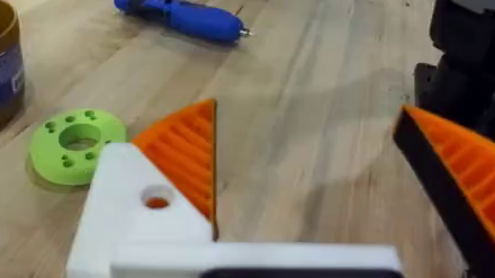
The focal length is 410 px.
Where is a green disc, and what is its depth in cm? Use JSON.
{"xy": [70, 139], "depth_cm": 39.6}
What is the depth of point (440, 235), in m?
0.348
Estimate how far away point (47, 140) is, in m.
0.376
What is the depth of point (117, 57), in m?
0.538
